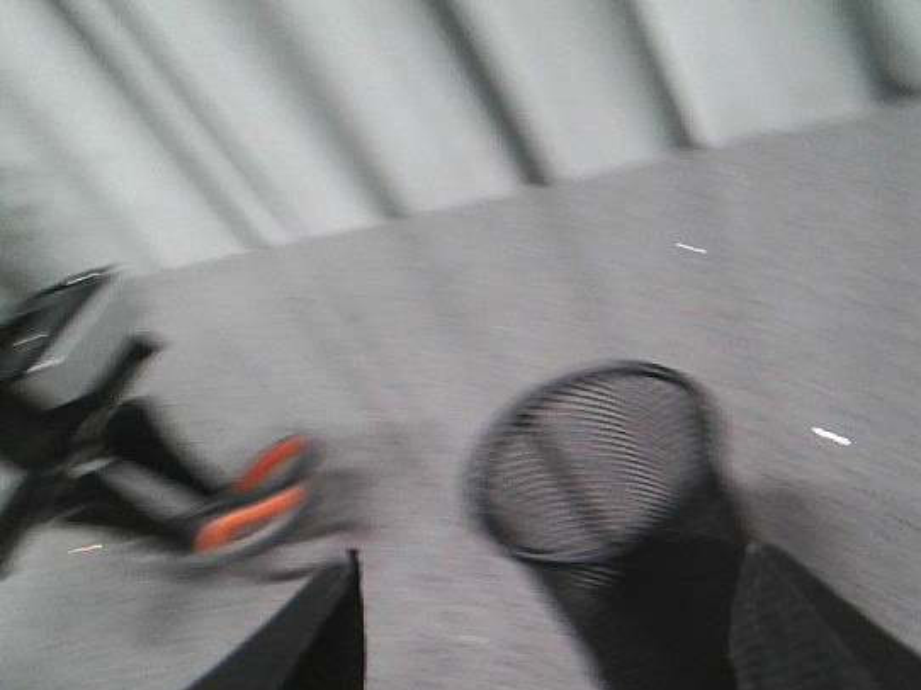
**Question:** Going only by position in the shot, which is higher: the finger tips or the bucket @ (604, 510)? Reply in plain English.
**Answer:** In the shot, the bucket @ (604, 510) appears higher than the finger tips.

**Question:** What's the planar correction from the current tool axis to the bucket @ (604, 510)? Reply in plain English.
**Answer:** In the gripper's own frame, pointing the fingers straight at the bucket @ (604, 510) calls for a shift of 2.4 cm to the right and 9.2 cm down.

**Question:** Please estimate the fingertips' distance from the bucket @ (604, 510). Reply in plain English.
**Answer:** From the fingertips, the distance to the bucket @ (604, 510) comes to 22.0 cm.

